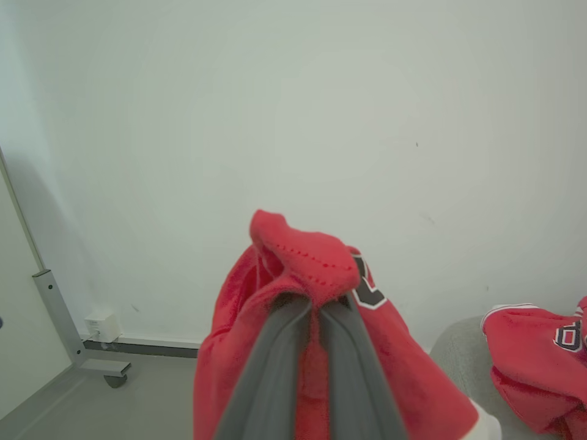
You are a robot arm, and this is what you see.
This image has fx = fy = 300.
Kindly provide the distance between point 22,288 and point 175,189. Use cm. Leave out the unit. 49.0
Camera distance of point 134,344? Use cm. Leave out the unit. 102.7
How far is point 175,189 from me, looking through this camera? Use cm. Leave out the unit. 82.0
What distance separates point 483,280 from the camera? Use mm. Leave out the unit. 636
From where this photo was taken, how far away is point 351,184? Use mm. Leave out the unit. 674
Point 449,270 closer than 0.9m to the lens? yes
